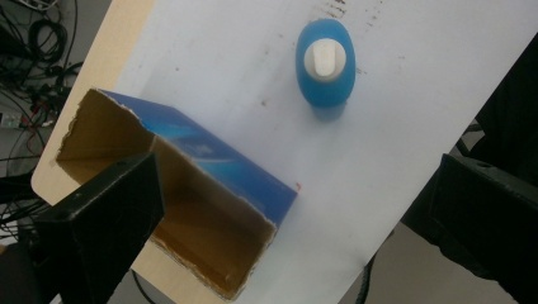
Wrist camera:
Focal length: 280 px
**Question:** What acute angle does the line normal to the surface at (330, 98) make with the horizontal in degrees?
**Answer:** 29 degrees

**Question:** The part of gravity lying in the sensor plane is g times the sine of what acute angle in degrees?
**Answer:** 12 degrees

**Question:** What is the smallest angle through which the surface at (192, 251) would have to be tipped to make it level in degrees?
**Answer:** 82 degrees

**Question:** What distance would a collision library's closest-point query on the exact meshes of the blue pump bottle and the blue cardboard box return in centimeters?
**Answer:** 10.4 cm

